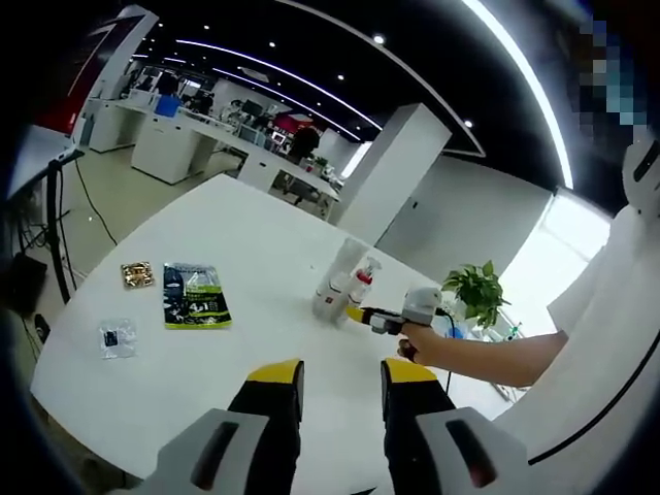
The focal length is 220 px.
What distance separates point 422,268 from the camera, in feet? Format: JSON
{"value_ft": 10.0}
How far away from the viewer does point 439,112 sit, in feet? Format: JSON
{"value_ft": 7.7}
I want to know how far point 320,291 is from the camera. (in feet) Format: JSON
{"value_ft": 1.6}
I'm trying to figure out how much farther back point 386,112 is than point 497,390. Any idea, in feet? Format: JSON
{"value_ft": 9.8}
What is the direct line distance between point 320,291 and point 386,112, in feet? Format: JSON
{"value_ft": 14.8}
what is the distance from camera to point 262,189 minus the distance to point 276,344
(in feet) Format: JSON
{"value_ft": 6.0}
Checking: how far is point 262,189 from point 439,112, in feet? Format: JSON
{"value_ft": 8.7}
